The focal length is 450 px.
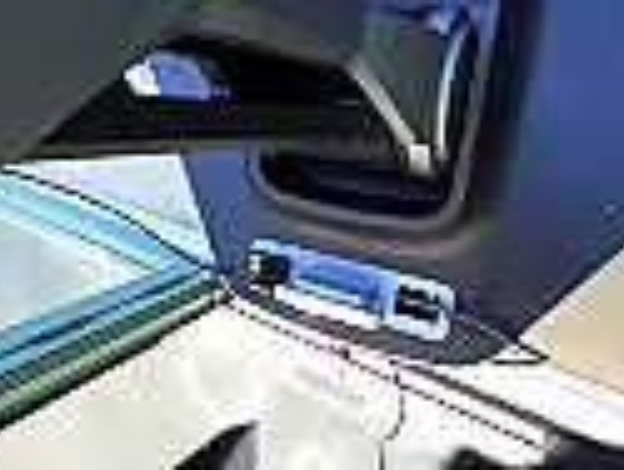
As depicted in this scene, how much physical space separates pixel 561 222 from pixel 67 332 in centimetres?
78.3

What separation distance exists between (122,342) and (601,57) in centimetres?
82.3

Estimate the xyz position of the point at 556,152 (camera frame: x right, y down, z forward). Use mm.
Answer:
(190, -64, 339)

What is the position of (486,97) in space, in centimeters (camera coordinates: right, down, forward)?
(14.1, -11.1, 35.6)

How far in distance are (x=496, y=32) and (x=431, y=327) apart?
0.252m

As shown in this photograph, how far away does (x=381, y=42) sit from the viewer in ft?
0.853

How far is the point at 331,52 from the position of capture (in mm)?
234

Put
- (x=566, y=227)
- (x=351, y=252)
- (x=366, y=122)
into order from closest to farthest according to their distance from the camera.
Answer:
1. (x=366, y=122)
2. (x=566, y=227)
3. (x=351, y=252)

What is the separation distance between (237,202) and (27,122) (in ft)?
1.297

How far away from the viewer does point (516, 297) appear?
0.369 metres

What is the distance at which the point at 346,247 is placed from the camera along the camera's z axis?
448 millimetres

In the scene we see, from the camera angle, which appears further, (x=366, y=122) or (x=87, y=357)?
(x=87, y=357)

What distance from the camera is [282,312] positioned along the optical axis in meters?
0.519

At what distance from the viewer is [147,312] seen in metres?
0.893

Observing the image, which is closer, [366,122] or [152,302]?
[366,122]

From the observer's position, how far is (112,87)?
0.565 feet

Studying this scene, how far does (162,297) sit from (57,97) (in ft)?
2.814

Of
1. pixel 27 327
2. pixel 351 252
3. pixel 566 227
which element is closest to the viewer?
pixel 566 227

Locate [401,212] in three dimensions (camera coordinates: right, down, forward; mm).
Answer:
(79, -20, 391)

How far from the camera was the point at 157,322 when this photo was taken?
0.901m

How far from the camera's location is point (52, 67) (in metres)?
0.115

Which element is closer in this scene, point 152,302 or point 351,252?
point 351,252

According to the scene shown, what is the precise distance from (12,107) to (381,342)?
1.262 ft
